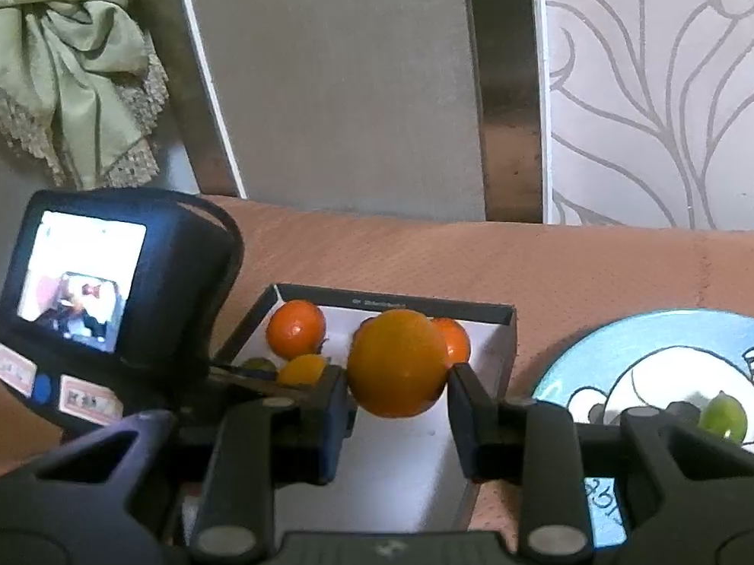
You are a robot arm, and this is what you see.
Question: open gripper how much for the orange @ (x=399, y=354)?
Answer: Approximately 2.5 cm

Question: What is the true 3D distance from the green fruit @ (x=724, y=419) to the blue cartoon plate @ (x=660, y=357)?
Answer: Approximately 6.8 cm

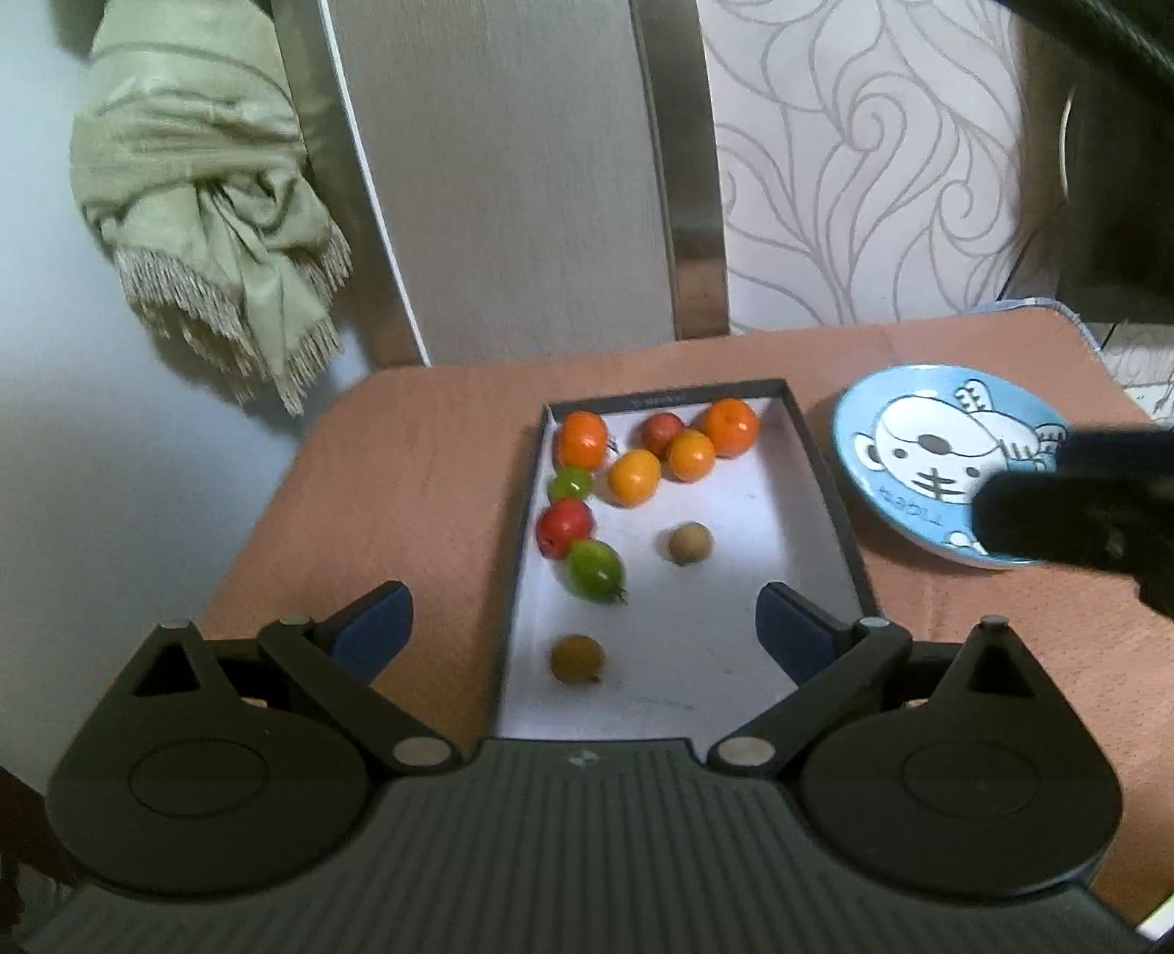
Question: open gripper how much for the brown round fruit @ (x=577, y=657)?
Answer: Approximately 2.7 cm

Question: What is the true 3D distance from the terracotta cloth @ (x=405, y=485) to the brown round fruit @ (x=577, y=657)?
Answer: Approximately 22.3 cm

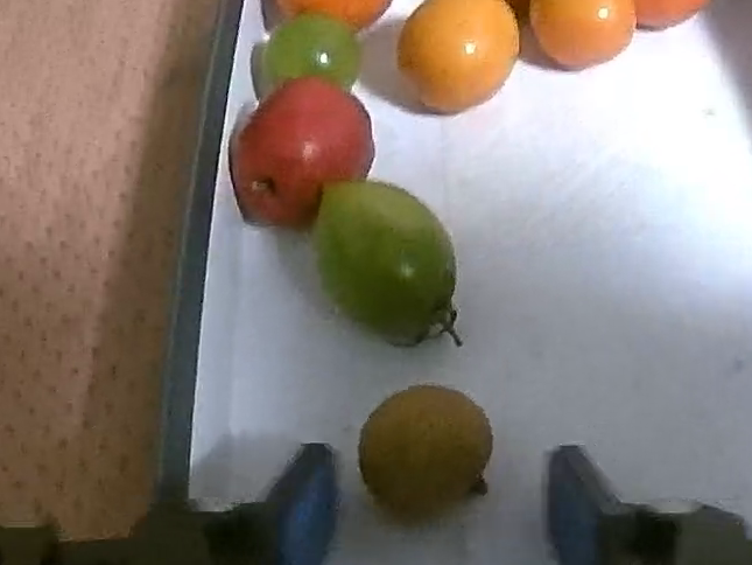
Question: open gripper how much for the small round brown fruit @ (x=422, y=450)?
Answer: Approximately 2.6 cm

